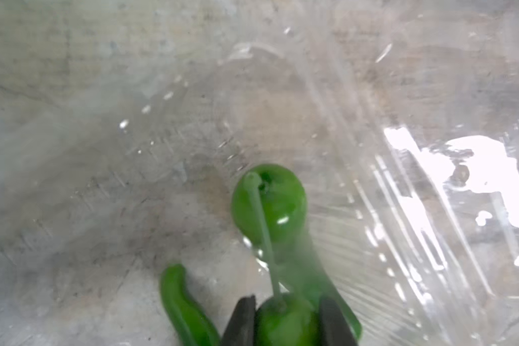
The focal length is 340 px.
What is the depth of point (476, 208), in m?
0.205
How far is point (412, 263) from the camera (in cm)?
18.2
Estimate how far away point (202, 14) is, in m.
0.136
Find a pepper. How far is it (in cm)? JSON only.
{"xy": [195, 328], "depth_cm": 12.2}
